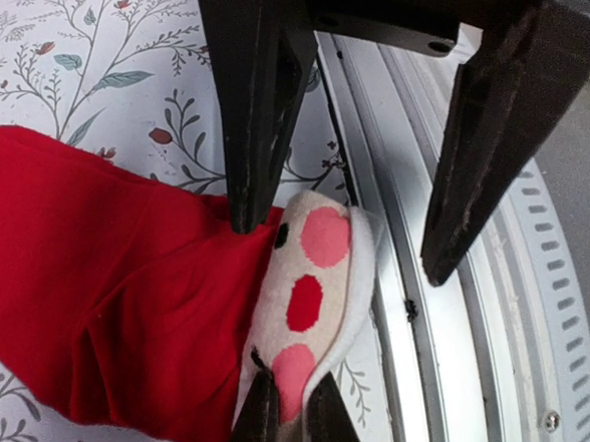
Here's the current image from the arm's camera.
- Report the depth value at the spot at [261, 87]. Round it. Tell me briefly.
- That's 7cm.
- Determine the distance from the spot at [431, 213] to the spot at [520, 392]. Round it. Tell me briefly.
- Straight line: 10cm.
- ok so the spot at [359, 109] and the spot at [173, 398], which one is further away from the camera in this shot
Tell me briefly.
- The spot at [359, 109] is further away.
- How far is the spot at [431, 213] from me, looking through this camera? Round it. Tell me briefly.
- The depth is 9cm.
